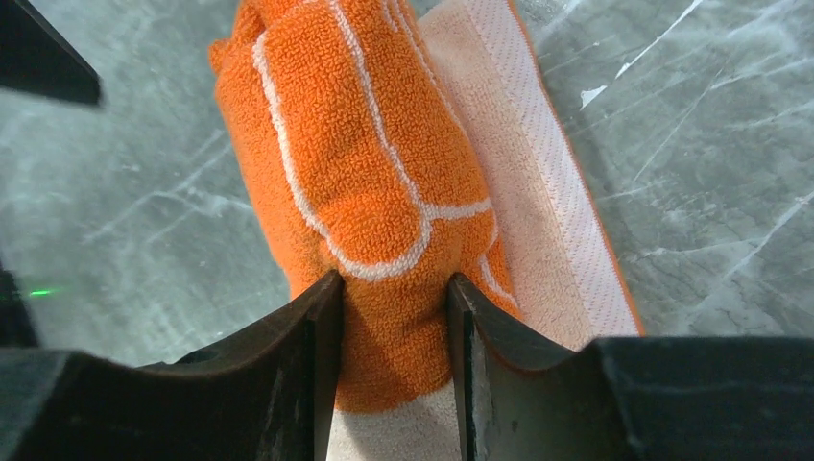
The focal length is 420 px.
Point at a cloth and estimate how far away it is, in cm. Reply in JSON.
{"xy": [391, 120], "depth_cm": 12.4}
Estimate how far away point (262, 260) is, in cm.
24.6
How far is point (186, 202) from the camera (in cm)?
27.8
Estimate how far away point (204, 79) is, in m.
0.27
